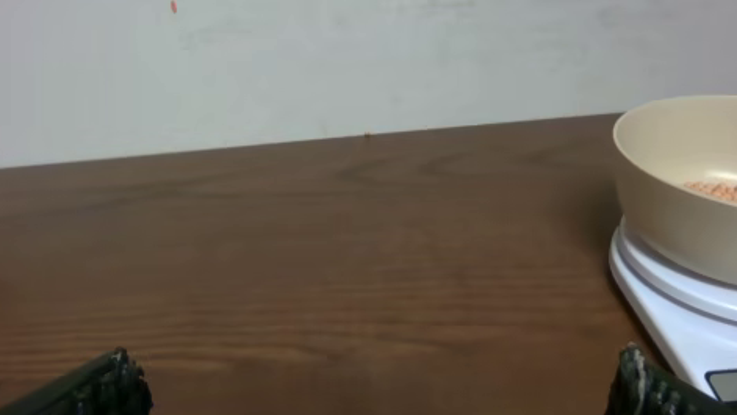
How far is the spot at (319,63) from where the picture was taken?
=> From the lens, the spot at (319,63) is about 22.5 inches away.
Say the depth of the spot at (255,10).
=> The spot at (255,10) appears at a camera distance of 21.3 inches.
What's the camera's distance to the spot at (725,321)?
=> The spot at (725,321) sits 11.0 inches from the camera.
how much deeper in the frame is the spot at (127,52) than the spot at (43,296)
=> The range offset of the spot at (127,52) beyond the spot at (43,296) is 6.2 inches.
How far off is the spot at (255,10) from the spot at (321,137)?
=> Measured in 3D, the distance from the spot at (321,137) to the spot at (255,10) is 6.2 inches.
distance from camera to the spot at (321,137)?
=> In this image, the depth of the spot at (321,137) is roughly 24.3 inches.
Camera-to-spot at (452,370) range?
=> The spot at (452,370) lies at roughly 11.8 inches from the camera.
